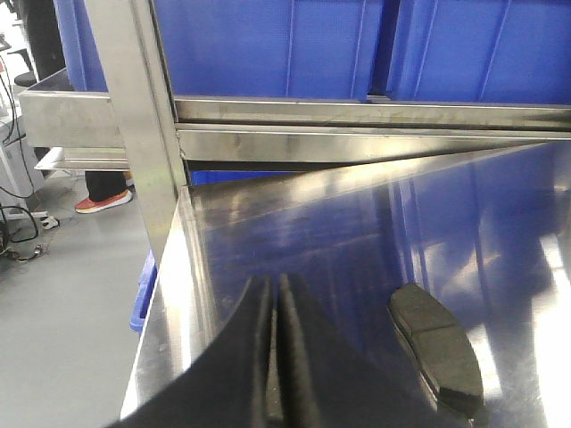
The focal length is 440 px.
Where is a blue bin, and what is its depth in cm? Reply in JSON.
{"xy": [492, 51], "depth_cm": 61.7}
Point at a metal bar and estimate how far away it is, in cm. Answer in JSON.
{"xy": [121, 22], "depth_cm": 46.3}
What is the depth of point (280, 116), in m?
0.564
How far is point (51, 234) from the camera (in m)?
1.983
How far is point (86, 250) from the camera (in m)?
1.850
